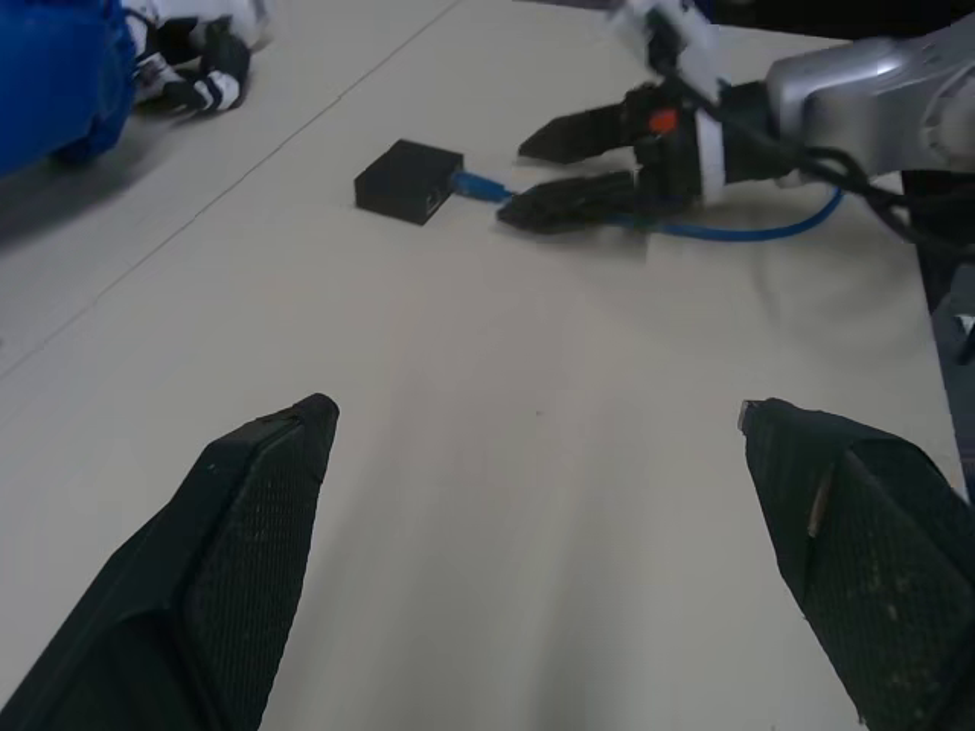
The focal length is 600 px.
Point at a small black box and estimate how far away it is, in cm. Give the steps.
Location: (404, 186)
Opposite edges: (366, 169), (450, 192)
Size in pixels = sqrt((450 - 366)^2 + (192 - 169)^2) = 87 px
Actual size: about 5.0 cm
Depth = focal length * actual size / size in pixels = 600 * 5.0 / 87 = 34.5 cm
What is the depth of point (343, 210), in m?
0.34
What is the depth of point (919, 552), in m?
0.06
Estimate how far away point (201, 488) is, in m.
0.07
